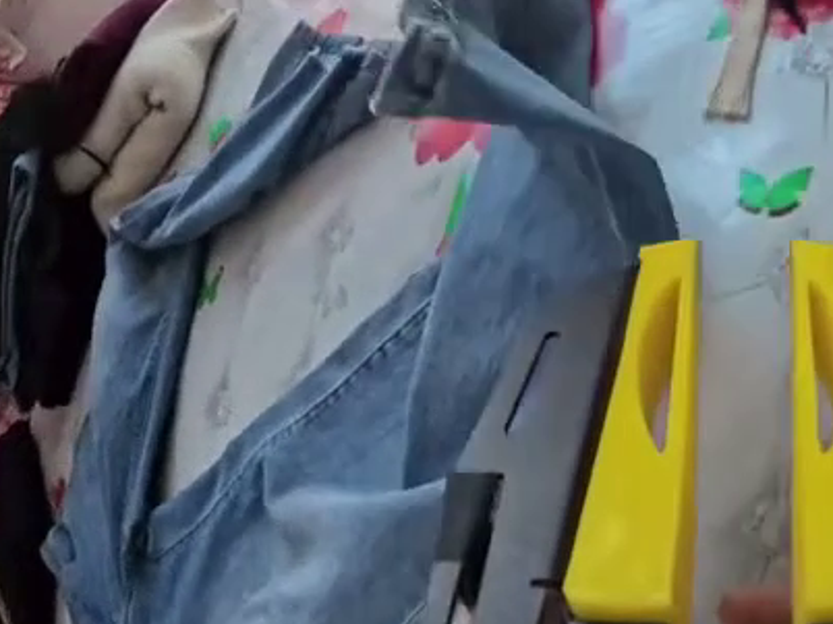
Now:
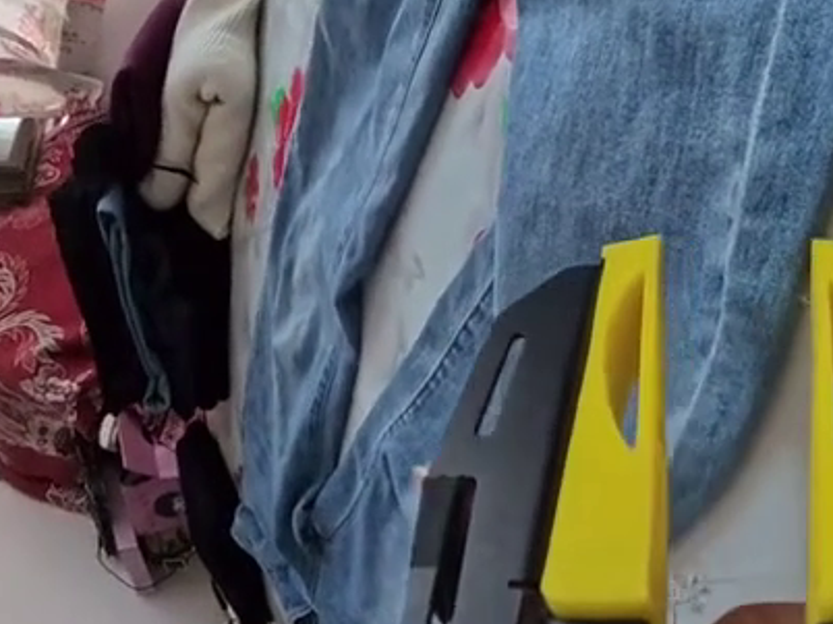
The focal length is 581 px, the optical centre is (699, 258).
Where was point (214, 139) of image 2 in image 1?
[142, 144]
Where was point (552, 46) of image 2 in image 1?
[522, 142]
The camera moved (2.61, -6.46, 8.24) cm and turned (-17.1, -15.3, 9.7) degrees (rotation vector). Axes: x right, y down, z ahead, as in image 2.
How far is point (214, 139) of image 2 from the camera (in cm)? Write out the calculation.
Match in image 1: (142, 144)
Lens distortion: too large to triangulate
Depth: about 59.1 cm
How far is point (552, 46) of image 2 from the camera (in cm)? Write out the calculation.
Match in image 1: (522, 142)
Lens distortion: too large to triangulate
Depth: about 24.8 cm
